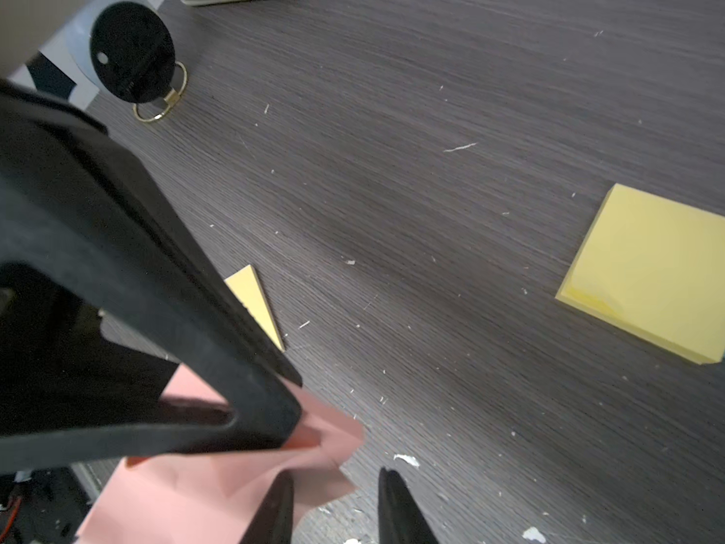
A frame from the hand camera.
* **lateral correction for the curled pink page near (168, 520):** left
